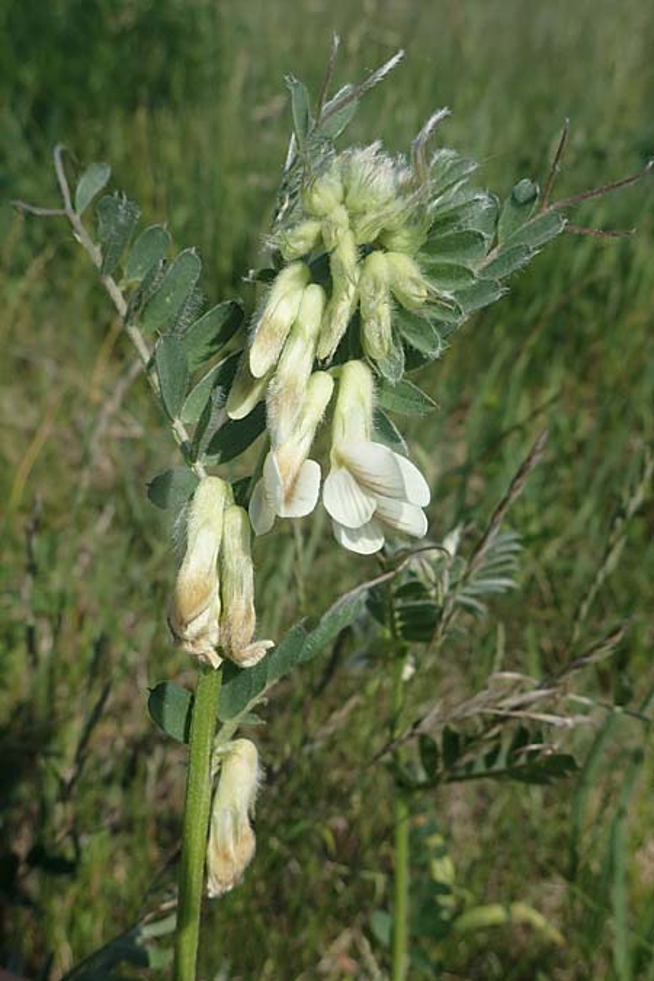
The pea-like flower at (x=368, y=474) and the flower cluster at (x=311, y=342): which is the larger item?
flower cluster

For a two-finger grasp, how wide is the pea-like flower at (x=368, y=474), in centimetres? Round it.
1

how long the green leaflet at (x=172, y=291) is, in centimetres? Round it.
1

distance from camera to the leaf at (x=288, y=654), in centimetres? Round it.
21

